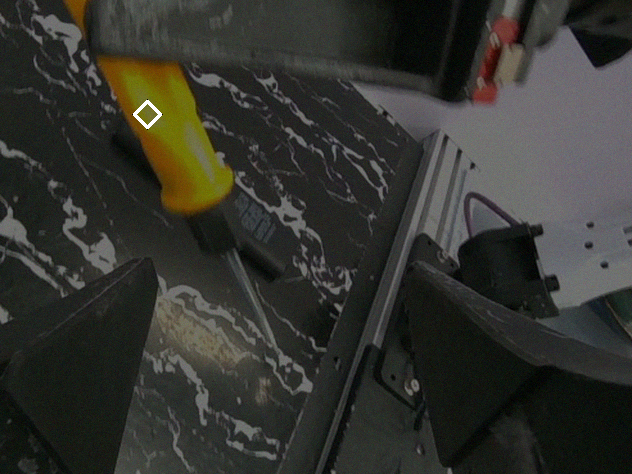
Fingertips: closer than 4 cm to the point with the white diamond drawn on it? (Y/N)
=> N
